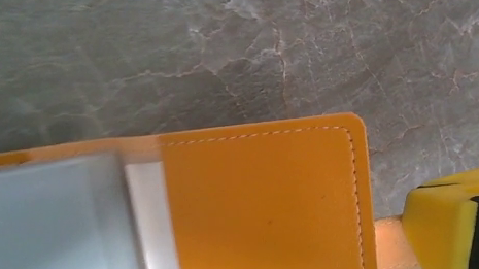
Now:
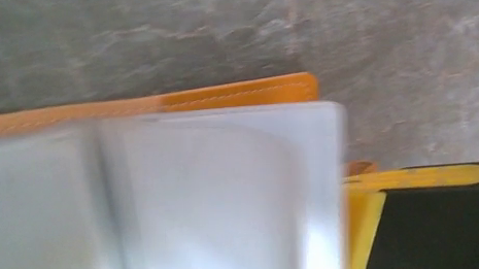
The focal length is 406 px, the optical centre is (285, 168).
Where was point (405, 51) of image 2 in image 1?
[407, 58]
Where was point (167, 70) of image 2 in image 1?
[170, 105]
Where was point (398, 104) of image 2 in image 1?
[409, 110]
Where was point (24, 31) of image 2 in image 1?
[49, 88]
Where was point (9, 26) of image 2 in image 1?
[38, 86]
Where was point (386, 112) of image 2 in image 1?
[397, 119]
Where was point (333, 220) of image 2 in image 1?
moved
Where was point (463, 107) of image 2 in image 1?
out of view
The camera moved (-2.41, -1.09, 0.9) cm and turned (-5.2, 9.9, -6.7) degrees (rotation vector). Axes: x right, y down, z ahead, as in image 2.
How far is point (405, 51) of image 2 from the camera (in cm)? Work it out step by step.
In image 1: (407, 58)
Lens distortion: small
With the camera's turn undone = (407, 58) rotated by (5.2, -9.9, 6.7) degrees = (350, 33)
Shift in x = 350 − 405 = -55 px
Pixels from centre = 350 − 285 = 65 px
Depth = (focal length × move right − pixels from centre × move ahead) ÷ shift = (406 × (-2.41) − 65 × 0.9) ÷ (-55) = (-978.46 − 58.5) ÷ (-55) = -1036.96 ÷ (-55) = 18.9 cm
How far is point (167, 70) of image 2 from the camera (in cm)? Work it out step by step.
In image 1: (170, 105)
Lens distortion: small
With the camera's turn undone = (170, 105) rotated by (5.2, -9.9, 6.7) degrees = (98, 42)
Shift in x = 98 − 167 = -69 px
Pixels from centre = 98 − 285 = -187 px
Depth = (focal length × move right − pixels from centre × move ahead) ÷ shift = (406 × (-2.41) − (-187) × 0.9) ÷ (-69) = (-978.46 − (-168.3)) ÷ (-69) = -810.16 ÷ (-69) = 11.7 cm
